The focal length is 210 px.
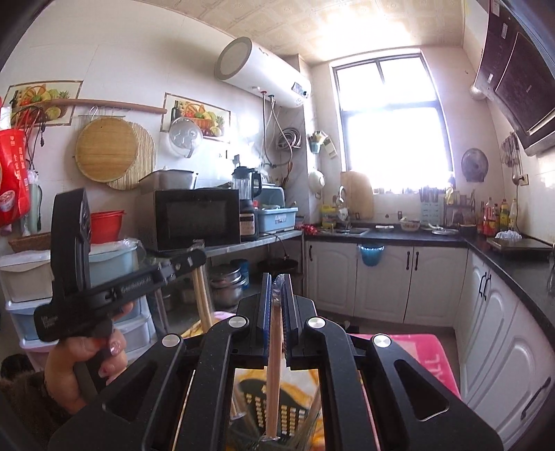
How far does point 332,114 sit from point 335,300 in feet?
6.02

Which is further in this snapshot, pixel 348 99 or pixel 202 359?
pixel 348 99

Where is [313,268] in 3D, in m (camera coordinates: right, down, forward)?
(0.304, 0.319, 1.661)

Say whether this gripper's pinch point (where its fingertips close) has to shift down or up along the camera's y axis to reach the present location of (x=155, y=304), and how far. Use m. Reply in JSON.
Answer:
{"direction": "down", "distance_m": 0.302}

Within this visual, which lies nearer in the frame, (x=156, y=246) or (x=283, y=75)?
(x=156, y=246)

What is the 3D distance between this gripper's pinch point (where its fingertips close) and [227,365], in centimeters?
7.5

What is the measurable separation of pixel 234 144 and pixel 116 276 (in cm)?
128.9

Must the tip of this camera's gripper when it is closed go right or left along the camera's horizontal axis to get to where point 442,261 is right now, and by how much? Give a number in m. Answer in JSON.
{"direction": "right", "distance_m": 1.080}

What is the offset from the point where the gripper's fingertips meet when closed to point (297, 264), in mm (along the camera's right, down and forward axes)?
(171, 246, 1501)

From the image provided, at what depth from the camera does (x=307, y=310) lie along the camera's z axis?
0.09 m

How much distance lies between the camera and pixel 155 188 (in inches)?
31.96

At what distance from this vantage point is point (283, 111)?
191.5 centimetres

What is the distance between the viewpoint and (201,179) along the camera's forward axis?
135.1cm

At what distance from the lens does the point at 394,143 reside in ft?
5.69

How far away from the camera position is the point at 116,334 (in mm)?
118

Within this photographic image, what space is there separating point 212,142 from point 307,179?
0.91 metres

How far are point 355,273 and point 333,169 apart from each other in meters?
1.10

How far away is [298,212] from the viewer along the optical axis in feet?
6.35

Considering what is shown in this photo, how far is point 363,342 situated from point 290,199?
196.1cm

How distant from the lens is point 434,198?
4.815ft

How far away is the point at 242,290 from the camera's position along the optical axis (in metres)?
1.18

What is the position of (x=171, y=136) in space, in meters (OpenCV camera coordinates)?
(-0.653, -0.575, 1.132)

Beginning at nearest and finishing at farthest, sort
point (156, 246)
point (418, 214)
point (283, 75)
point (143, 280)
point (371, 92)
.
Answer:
point (143, 280)
point (156, 246)
point (283, 75)
point (418, 214)
point (371, 92)

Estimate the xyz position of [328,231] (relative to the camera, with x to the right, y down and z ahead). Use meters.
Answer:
(0.413, 0.028, 1.636)

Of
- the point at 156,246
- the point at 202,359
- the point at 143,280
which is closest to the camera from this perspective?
the point at 202,359

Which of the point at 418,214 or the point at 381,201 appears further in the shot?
the point at 381,201

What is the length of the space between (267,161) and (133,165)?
1196 millimetres
